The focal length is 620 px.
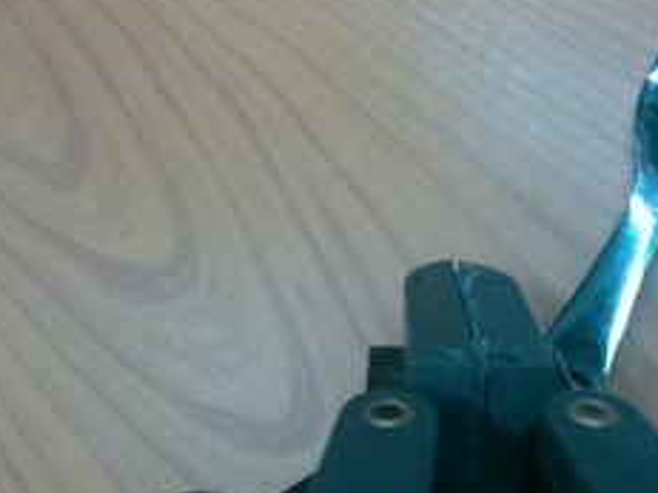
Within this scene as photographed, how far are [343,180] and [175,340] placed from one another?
0.168 ft

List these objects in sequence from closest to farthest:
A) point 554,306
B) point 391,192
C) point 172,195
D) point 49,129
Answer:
1. point 554,306
2. point 391,192
3. point 172,195
4. point 49,129

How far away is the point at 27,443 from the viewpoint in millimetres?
148

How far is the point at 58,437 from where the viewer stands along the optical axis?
0.14 metres

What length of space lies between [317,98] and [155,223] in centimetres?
4.9

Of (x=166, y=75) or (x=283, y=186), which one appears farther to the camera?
(x=166, y=75)

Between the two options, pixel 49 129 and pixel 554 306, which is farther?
pixel 49 129

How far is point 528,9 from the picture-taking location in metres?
0.13

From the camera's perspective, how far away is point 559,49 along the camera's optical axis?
12.8 centimetres

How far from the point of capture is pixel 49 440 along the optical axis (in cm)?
14.6

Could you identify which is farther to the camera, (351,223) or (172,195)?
(172,195)

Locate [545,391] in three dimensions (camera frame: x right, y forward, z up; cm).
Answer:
(2.6, 7.1, -1.8)

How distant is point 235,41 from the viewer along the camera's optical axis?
0.16m

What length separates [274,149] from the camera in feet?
0.48

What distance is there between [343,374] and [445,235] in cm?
3.5

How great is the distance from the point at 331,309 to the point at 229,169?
0.148ft

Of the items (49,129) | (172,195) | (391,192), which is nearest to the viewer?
(391,192)

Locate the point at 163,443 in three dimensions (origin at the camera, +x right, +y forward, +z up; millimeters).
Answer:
(-34, 134, -42)

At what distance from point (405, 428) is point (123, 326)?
0.10 m

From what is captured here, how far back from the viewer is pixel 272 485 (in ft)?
0.40

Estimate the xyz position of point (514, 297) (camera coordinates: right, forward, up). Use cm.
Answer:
(2.7, 8.6, -0.7)

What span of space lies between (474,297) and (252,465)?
0.06m

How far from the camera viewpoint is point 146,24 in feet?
0.59
